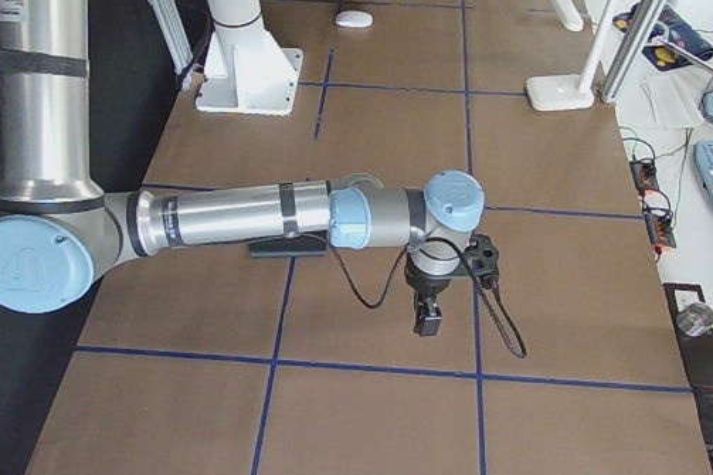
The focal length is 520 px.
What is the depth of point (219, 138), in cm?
135.9
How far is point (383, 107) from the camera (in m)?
1.430
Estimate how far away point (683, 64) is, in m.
1.690
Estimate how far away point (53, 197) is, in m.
0.566
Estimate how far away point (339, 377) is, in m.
1.003
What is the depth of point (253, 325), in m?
1.065
